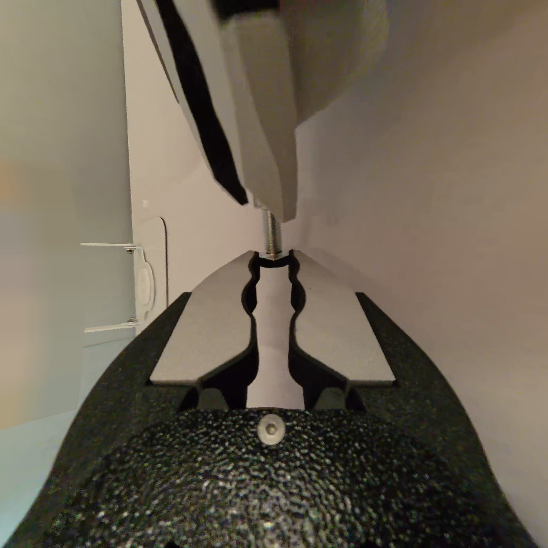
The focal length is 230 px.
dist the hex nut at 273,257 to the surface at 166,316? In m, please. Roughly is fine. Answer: Around 0.06 m, point to point.
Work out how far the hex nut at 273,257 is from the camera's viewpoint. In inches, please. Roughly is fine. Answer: 5 in from the camera.
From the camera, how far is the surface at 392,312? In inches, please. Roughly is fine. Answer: Maybe 5 in.
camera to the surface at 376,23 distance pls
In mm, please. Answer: Depth: 68 mm.
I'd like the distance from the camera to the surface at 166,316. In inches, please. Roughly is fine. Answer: The depth is 3 in.
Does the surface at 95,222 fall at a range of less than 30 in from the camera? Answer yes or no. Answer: Yes
